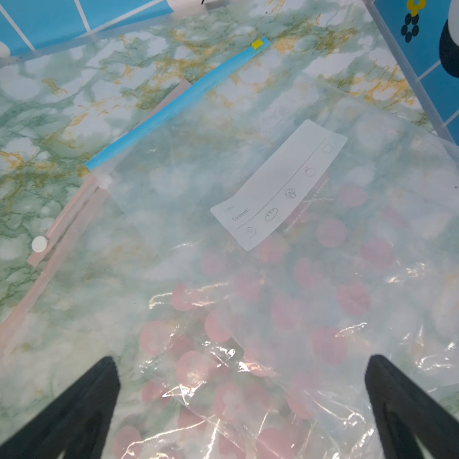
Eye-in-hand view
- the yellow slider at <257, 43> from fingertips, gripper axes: 2.5 centimetres right / 13.7 centimetres up / 34.4 centimetres forward.
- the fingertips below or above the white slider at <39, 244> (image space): Below.
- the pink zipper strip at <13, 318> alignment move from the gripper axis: 22.0 centimetres left / 10.2 centimetres down.
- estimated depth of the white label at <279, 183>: 28.7 centimetres.
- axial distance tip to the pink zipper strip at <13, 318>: 12.3 centimetres.
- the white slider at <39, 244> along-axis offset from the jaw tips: 17.0 centimetres.
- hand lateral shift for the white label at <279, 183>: 4.6 centimetres right.
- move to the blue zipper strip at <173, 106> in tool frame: 8.0 centimetres left / 6.8 centimetres up / 27.9 centimetres forward.
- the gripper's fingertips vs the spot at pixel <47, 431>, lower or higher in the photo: Higher.
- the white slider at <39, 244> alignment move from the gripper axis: 21.0 centimetres left / 5.0 centimetres down.
